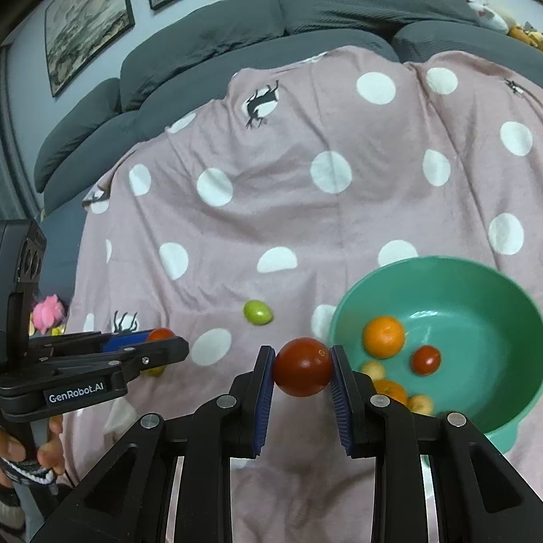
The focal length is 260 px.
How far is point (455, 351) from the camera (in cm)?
24.0
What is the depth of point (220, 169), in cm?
39.2
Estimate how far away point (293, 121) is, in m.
0.36
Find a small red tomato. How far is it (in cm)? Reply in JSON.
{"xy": [426, 360], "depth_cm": 22.3}
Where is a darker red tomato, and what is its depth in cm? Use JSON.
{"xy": [301, 374], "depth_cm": 10.4}
